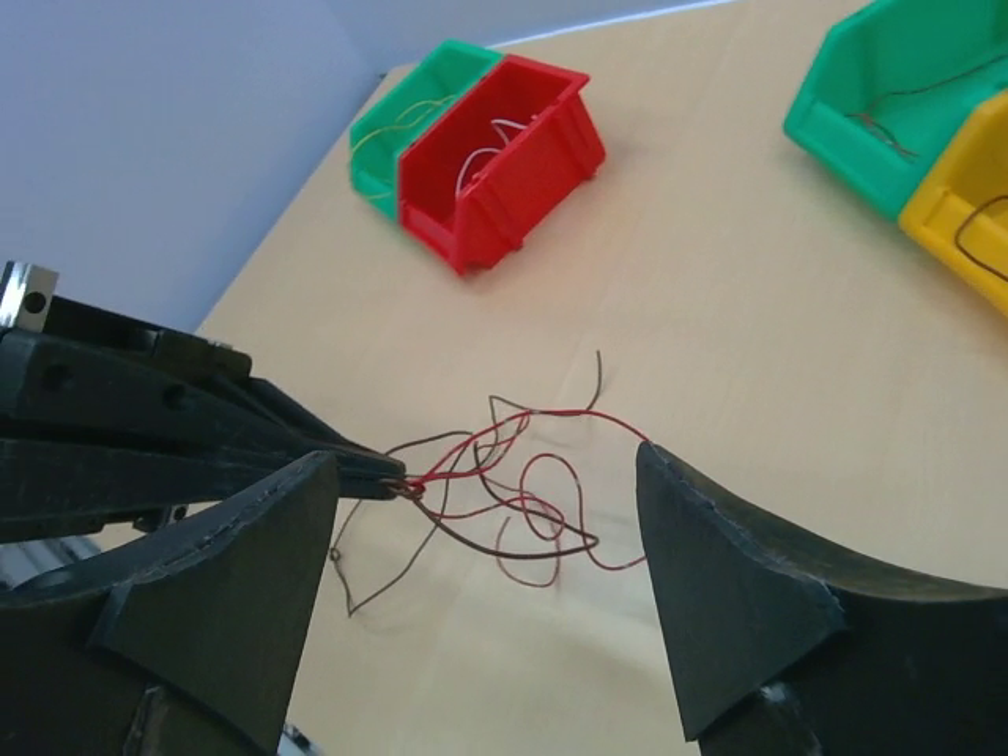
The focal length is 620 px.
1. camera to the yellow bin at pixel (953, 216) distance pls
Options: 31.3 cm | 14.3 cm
31.3 cm
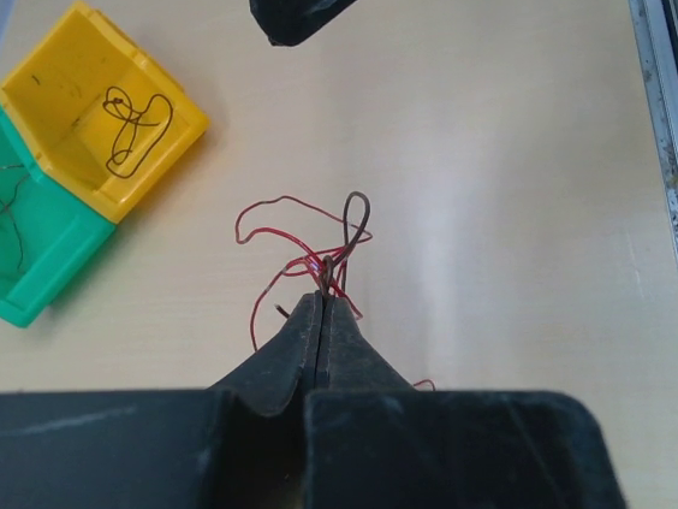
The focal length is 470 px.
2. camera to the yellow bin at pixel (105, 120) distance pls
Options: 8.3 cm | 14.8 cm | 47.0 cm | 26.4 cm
47.0 cm
